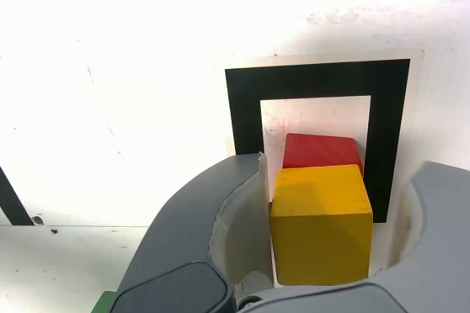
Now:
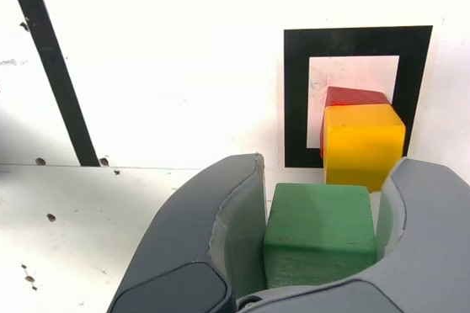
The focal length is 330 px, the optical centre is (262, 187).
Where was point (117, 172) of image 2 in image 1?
[55, 231]
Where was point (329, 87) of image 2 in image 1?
[288, 135]
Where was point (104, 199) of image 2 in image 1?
[45, 259]
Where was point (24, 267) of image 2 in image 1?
out of view
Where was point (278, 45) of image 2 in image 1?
[221, 88]
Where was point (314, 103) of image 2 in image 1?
[271, 153]
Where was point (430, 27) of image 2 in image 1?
[407, 60]
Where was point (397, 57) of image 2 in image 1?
[368, 97]
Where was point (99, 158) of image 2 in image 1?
[32, 217]
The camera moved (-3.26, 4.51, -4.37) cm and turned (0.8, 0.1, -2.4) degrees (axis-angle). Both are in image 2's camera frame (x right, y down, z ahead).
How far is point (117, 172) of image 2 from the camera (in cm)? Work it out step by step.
In image 1: (55, 231)
Lens distortion: small
With the camera's turn undone = (55, 231) rotated by (-0.8, -0.1, 2.4) degrees = (52, 227)
Shift in x = 52 − 117 = -65 px
Pixels from centre = 52 − 262 = -210 px
Depth = (focal length × move right − pixels from centre × move ahead) ÷ shift = (330 × (-3.26) − (-210) × (-4.37)) ÷ (-65) = (-1075.8 − 917.7) ÷ (-65) = -1993.5 ÷ (-65) = 30.7 cm
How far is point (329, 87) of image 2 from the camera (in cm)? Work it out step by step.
In image 1: (288, 135)
Lens distortion: small
With the camera's turn undone = (288, 135) rotated by (-0.8, -0.1, 2.4) degrees = (289, 141)
Shift in y = 141 − 87 = 54 px
Pixels from centre = 141 − 187 = -46 px
Depth = (focal length × move down − pixels from centre × move ahead) ÷ shift = (330 × 4.51 − (-46) × (-4.37)) ÷ 54 = (1488.3 − 201.02) ÷ 54 = 1287.28 ÷ 54 = 23.8 cm
